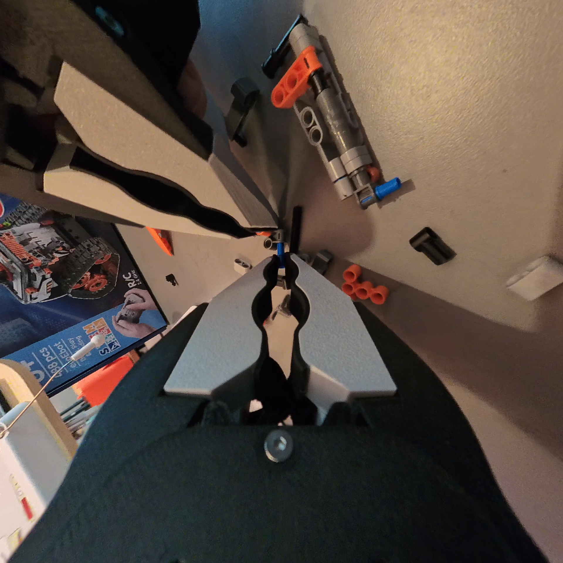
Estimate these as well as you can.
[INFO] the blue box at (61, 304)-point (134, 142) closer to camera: point (134, 142)
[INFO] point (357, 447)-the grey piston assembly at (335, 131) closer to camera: point (357, 447)
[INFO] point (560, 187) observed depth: 7 centimeters
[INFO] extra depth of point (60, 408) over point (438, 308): 274 centimeters
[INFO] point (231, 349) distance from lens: 8 centimeters
